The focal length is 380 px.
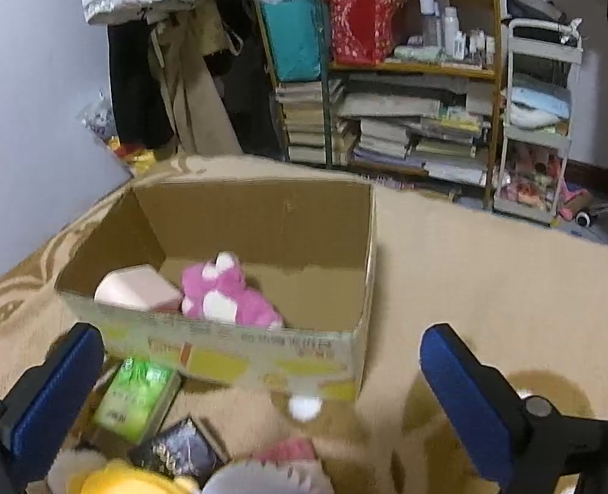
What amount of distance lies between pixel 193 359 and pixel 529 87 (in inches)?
39.78

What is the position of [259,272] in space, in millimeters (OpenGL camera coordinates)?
(-46, -26, -393)

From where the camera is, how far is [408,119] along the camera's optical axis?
3.350 ft

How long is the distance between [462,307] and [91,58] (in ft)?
4.438

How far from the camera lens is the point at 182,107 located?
1135mm

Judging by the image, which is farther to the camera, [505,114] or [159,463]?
[505,114]

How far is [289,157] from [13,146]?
3.131 ft

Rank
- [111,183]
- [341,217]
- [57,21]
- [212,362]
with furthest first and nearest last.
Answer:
[111,183], [57,21], [341,217], [212,362]

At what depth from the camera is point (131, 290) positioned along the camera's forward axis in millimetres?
295

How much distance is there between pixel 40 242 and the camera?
3.692 ft

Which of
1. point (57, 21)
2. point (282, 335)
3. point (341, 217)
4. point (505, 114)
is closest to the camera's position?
point (282, 335)

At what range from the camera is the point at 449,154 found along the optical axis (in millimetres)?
1032

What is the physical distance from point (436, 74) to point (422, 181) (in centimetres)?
33.6

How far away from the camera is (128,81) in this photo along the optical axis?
97.9cm

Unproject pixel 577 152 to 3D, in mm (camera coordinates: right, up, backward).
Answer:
(941, 293, -1010)

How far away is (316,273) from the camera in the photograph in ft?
1.250

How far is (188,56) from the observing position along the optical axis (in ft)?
3.369

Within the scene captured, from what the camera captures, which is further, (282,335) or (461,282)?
(461,282)

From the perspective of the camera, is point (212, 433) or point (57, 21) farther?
point (57, 21)

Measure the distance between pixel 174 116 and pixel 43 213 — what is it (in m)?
0.592

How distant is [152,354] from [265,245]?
0.500 ft

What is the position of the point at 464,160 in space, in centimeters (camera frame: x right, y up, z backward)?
(47.4, 24.2, -101.7)

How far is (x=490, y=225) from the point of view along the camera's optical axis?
1.360 feet
